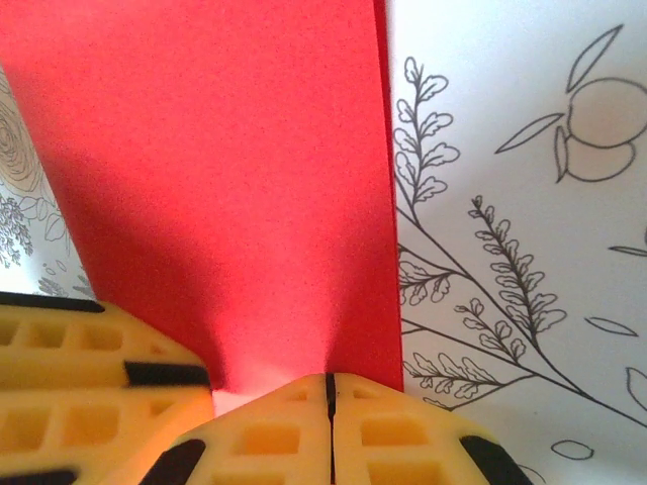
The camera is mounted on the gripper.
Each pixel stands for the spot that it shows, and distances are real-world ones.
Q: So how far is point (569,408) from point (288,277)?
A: 0.058 metres
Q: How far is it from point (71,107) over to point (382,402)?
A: 0.104 metres
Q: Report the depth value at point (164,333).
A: 0.114 metres
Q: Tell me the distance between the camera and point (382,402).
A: 0.074 metres
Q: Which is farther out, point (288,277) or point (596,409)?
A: point (288,277)
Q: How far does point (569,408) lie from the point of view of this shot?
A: 0.067 metres
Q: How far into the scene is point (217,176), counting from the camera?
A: 0.087 metres
